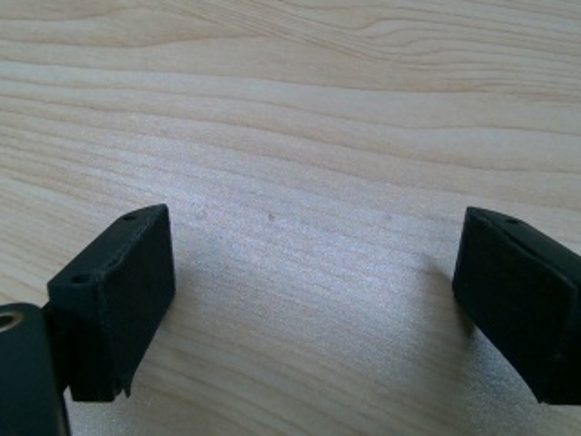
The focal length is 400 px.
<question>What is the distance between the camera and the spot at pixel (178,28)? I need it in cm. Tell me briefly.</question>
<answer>Roughly 14.9 cm.</answer>
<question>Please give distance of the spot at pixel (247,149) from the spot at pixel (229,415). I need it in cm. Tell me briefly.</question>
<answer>7.4 cm</answer>
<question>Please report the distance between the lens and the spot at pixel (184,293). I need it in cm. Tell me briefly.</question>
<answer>Somewhere near 10.1 cm.</answer>
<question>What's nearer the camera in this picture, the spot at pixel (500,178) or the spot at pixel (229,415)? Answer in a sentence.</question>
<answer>The spot at pixel (229,415) sits closer.</answer>
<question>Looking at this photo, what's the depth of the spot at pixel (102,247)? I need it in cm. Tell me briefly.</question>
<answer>Approximately 6.5 cm.</answer>
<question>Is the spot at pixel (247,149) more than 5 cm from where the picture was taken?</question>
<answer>yes</answer>
